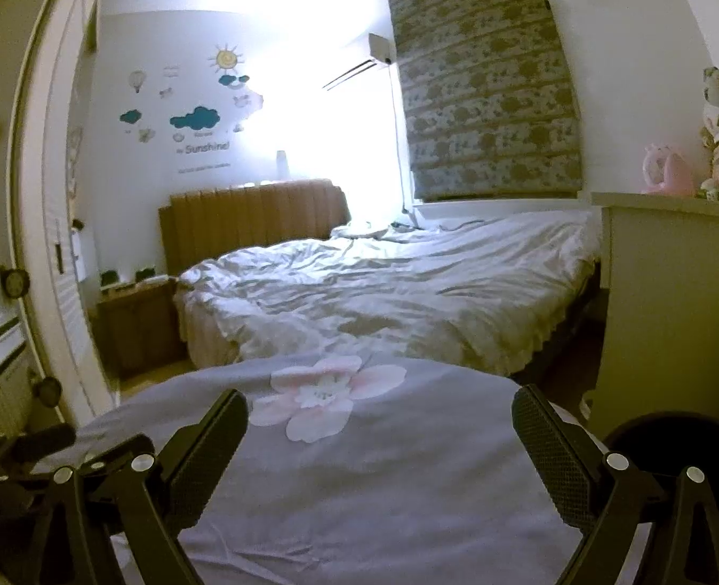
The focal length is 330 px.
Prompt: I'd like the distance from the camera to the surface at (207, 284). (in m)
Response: ~1.60 m.

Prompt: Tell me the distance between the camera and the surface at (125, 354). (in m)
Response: ~1.62 m.

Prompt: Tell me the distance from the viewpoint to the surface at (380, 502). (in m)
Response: ~0.20 m.

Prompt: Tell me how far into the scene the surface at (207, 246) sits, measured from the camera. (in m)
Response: ~2.17 m.

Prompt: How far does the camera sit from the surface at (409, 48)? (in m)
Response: ~1.94 m.

